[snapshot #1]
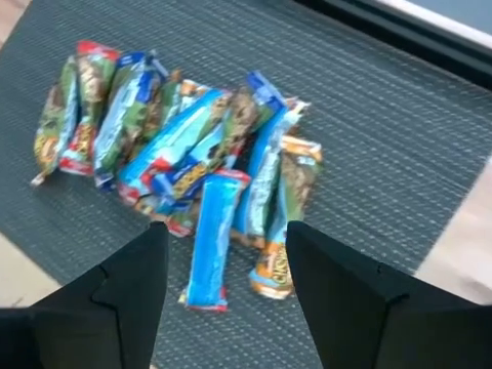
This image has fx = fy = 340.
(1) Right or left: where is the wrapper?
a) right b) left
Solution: b
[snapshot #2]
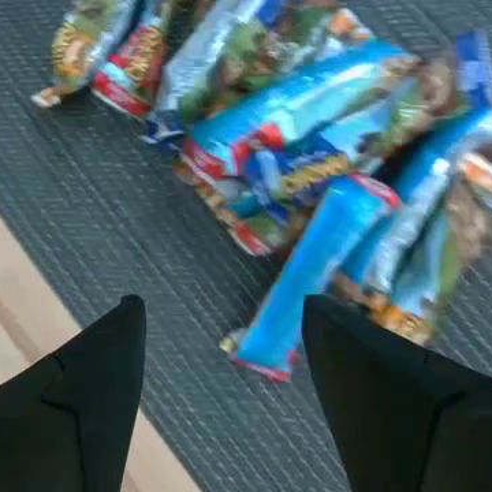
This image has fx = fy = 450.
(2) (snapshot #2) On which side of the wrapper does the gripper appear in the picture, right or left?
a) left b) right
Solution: b
